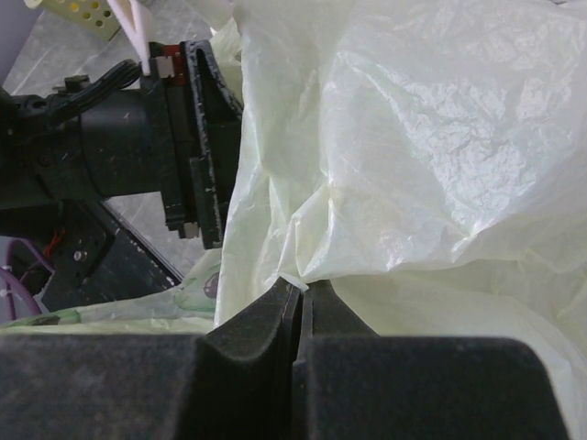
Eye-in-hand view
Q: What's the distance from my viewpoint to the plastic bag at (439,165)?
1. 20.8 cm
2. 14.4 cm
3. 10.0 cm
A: 2. 14.4 cm
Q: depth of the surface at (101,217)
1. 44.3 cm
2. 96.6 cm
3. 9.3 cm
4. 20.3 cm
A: 1. 44.3 cm
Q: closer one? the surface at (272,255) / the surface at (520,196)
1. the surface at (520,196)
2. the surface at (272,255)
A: 1. the surface at (520,196)
